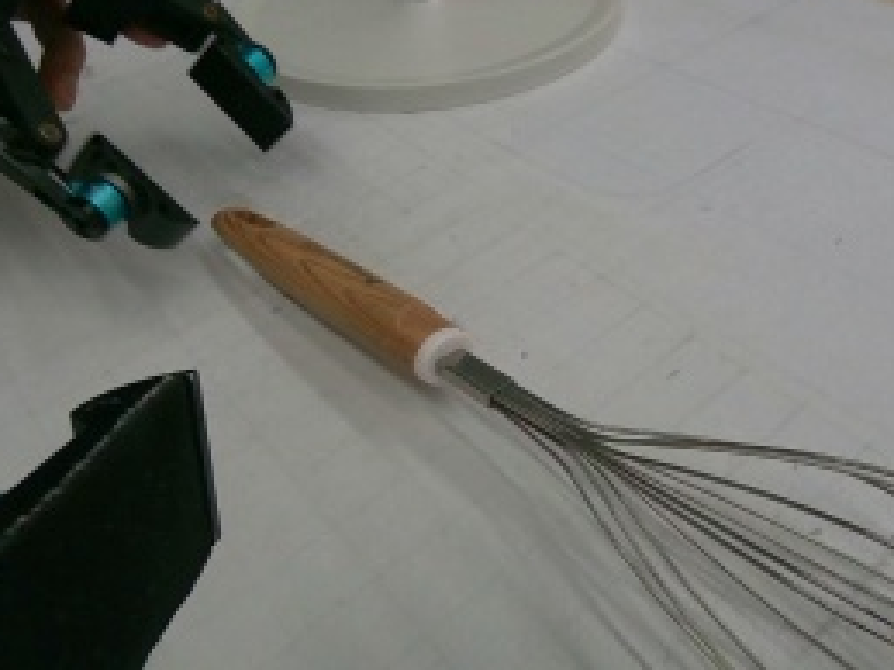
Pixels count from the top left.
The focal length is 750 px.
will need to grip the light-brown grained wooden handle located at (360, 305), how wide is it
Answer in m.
About 0.019 m

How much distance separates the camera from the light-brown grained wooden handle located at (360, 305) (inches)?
About 8.4 in

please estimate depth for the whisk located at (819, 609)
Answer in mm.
About 166 mm

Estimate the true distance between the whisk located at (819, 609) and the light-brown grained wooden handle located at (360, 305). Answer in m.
About 0.140 m

